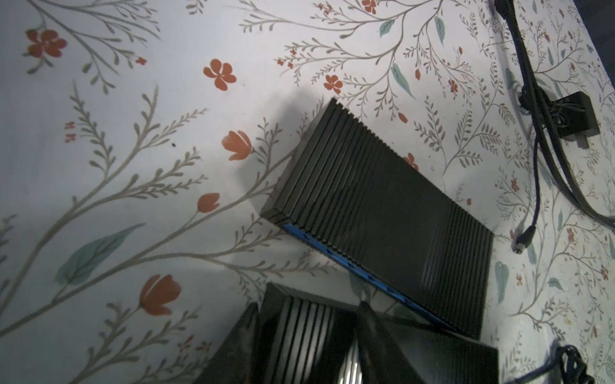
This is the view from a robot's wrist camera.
From where the camera sits, does the point at 476,124 lie nearer than the point at 109,26? (Y/N)
Answer: N.
How far back from the lens is the point at 170,202? Roughly is fine.
Answer: Around 4 inches.
camera distance: the point at 550,372 less than the point at 415,257? (Y/N)
Answer: N.
From this vantage point, how far off is the point at 410,231? Roughly is fine.
Answer: Around 5 inches.
i need the depth for the point at 139,115
Roughly is fine.
Answer: Around 4 inches.
What is the true 3D distance from the point at 476,124 to the point at 139,115? Roughly is fine.
Answer: Around 11 inches.
